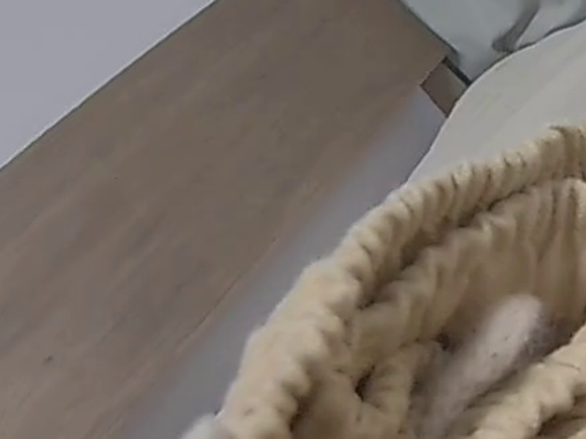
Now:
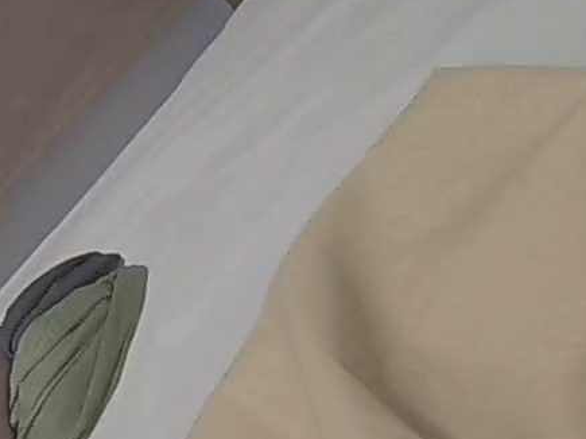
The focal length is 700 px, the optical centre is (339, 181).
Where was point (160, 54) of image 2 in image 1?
[380, 154]
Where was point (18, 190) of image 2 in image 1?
[254, 281]
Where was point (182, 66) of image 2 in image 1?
[399, 166]
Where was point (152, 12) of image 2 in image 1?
[372, 115]
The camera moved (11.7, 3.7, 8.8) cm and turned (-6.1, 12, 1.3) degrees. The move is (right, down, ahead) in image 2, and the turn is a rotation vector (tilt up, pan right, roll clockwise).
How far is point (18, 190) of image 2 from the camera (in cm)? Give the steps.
Match in image 1: (254, 281)
Lens distortion: too large to triangulate
Depth ~ 100.5 cm
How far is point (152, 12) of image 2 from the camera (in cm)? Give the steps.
Match in image 1: (372, 115)
Lens distortion: too large to triangulate
Depth ~ 121.8 cm
